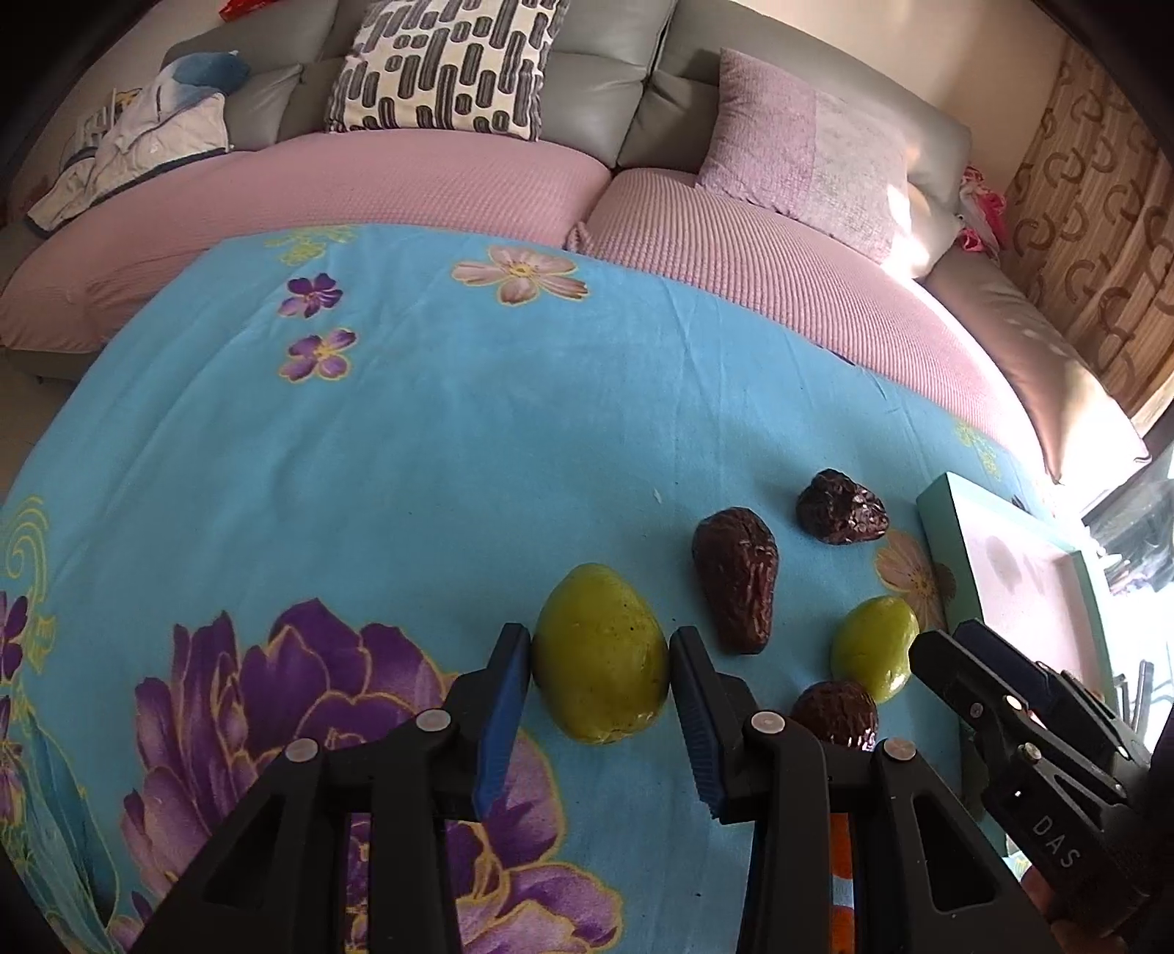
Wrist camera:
(1) Would the large green fruit @ (599,660) be too wide for fingers opened to 7.8 centimeters? Return a boolean.
Solution: false
(2) Measured against the smaller green fruit @ (877,646), does the blue floral cloth @ (439,456) sit left or right in the frame?
Solution: left
(3) In image coordinates, must the blue floral cloth @ (439,456) move up or down to reach the smaller green fruit @ (877,646)?
Solution: down
(4) With the smaller green fruit @ (877,646) as the reference, is the large green fruit @ (599,660) to its left or right in the image?
Solution: left
(5) Using the blue floral cloth @ (439,456) as the origin, is the large green fruit @ (599,660) up or down along the image's vertical axis?
Solution: down
(6) Can you tell whether the large green fruit @ (599,660) is farther from the camera or closer to it than the blue floral cloth @ (439,456)?
Solution: closer
